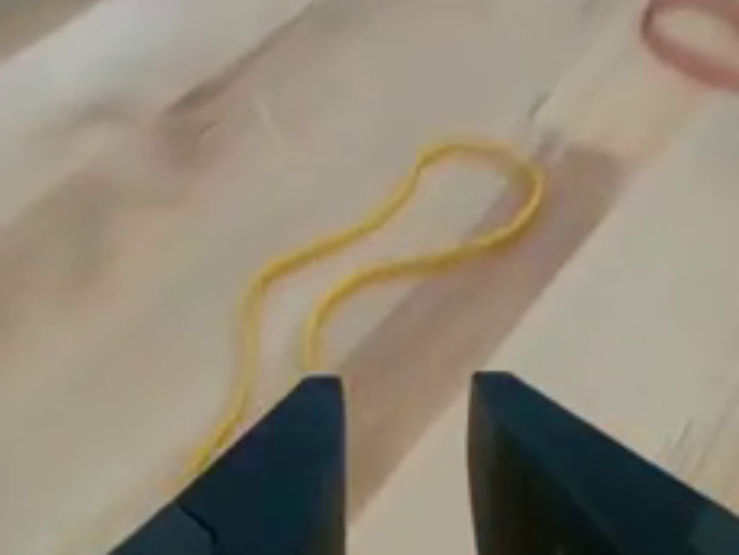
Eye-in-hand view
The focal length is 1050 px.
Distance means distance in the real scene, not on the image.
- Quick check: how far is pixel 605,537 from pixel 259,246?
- 213 mm
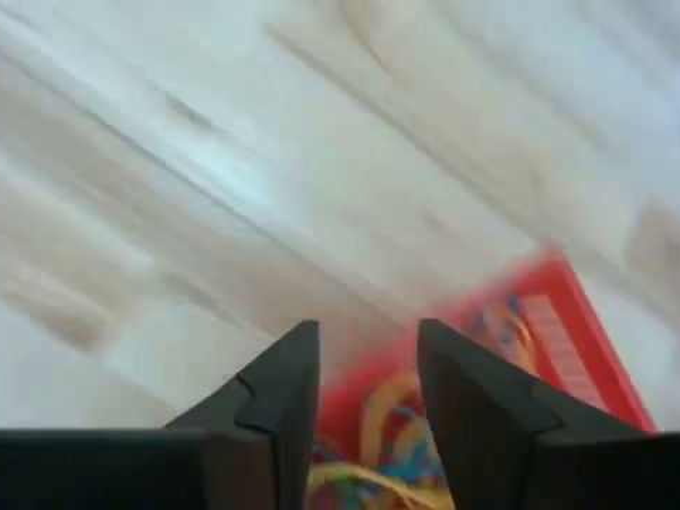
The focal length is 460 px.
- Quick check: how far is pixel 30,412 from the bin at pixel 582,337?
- 207 mm
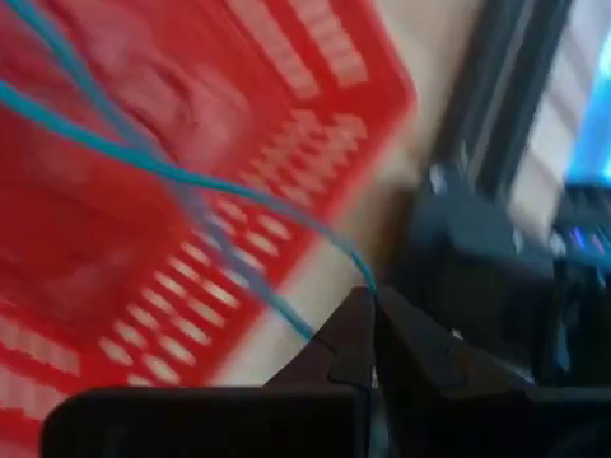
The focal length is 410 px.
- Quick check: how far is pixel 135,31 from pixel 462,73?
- 190 mm
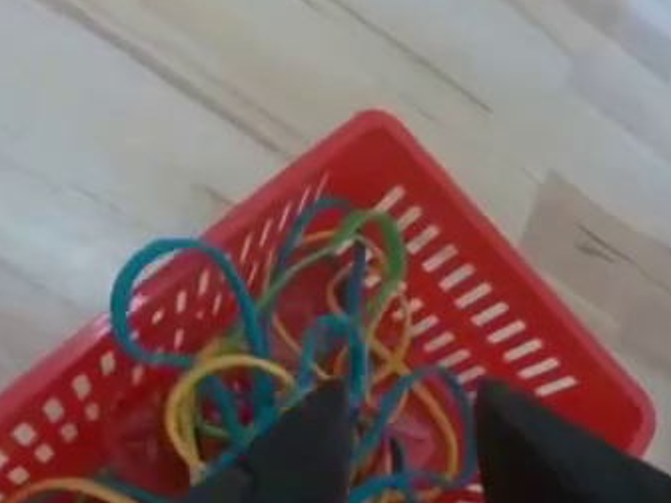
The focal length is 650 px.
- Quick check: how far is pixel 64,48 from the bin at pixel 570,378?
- 181 mm
